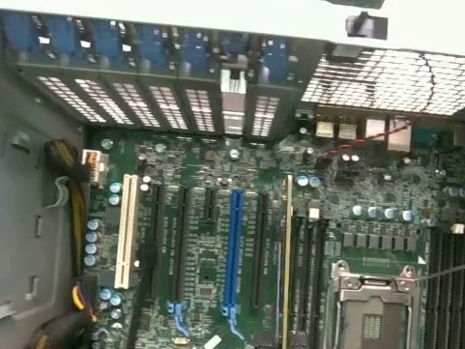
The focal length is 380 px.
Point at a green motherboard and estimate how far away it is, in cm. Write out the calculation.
Position in the image: (196, 285)
Opposite edges: (85, 269), (429, 267)
Apparent size = √((429 − 85)² + (269 − 267)²) = 344 px
Real size ≈ 27.7 cm
Distance from the camera = focal length × real size ÷ apparent size = 380 × 27.7 ÷ 344 = 30.6 cm
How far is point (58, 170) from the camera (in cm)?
24.7
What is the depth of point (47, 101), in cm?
24.1
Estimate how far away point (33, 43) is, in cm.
18.2
